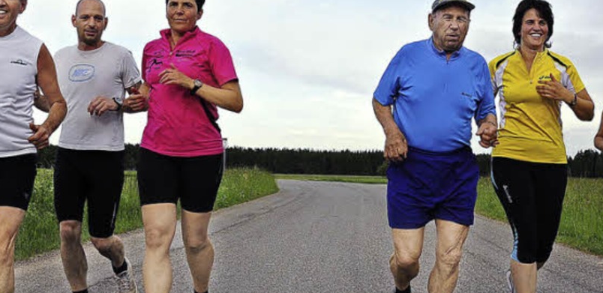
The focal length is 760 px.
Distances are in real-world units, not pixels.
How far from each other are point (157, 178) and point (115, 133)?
0.97 metres

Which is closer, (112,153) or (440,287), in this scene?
(440,287)

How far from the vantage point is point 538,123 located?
5.14m

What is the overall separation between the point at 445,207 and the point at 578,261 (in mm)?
5295

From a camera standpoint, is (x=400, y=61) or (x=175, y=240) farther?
(x=175, y=240)

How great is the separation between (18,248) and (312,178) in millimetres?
69015

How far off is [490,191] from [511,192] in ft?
78.0

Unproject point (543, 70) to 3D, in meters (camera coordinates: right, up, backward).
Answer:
(1.69, 0.54, -5.25)

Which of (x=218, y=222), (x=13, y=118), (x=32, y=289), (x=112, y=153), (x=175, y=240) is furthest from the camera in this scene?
(x=218, y=222)

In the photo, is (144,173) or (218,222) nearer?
(144,173)

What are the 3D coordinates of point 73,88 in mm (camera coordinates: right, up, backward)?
(-1649, 420, -5690)

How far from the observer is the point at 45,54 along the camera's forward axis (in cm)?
492

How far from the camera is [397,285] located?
5.02 meters

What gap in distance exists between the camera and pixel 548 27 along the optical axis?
5324 mm

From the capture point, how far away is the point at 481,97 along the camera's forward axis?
4.82m

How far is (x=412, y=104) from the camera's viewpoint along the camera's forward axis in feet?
15.7

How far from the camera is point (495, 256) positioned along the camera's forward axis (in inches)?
377

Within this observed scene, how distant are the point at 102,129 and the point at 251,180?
2718 centimetres

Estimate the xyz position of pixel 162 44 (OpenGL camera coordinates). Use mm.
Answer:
(-909, 667, -5118)

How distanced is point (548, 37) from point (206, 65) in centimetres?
242

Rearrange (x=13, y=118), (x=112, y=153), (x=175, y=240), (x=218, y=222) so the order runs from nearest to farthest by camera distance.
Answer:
(x=13, y=118)
(x=112, y=153)
(x=175, y=240)
(x=218, y=222)

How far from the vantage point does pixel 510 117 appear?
5250mm

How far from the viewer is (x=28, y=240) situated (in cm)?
1020
